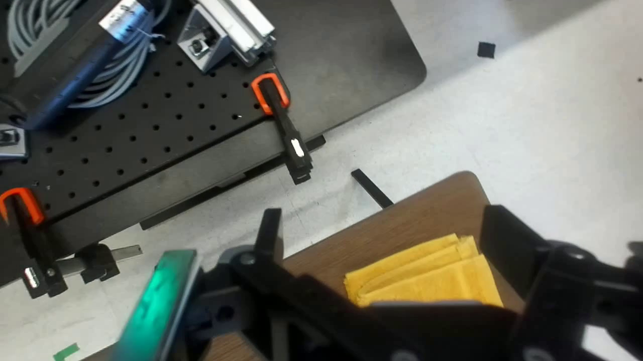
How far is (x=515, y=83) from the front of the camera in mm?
1288

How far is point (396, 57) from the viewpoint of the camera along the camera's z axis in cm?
41.8

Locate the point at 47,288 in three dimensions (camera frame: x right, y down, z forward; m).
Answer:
(-0.243, 0.095, 0.328)

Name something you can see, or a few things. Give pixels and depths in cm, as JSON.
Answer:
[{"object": "towel", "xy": [427, 273], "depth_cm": 45.3}, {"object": "black stand", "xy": [346, 64], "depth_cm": 41.2}]

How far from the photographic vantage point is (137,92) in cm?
37.9

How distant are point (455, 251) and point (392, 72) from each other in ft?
0.769

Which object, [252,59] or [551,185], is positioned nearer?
[252,59]

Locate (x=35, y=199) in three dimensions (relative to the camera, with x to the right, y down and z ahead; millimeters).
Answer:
(-281, 18, 363)

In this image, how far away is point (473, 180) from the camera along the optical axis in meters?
0.485

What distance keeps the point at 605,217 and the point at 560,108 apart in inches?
16.24

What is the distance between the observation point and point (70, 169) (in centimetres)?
36.7

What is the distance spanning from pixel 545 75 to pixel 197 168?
1.346 metres

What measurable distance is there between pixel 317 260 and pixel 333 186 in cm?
77.0

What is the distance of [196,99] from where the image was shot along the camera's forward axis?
0.384 m

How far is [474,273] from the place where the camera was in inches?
18.01

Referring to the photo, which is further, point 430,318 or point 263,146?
point 263,146

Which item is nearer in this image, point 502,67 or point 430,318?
point 430,318

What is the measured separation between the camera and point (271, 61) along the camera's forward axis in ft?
1.296
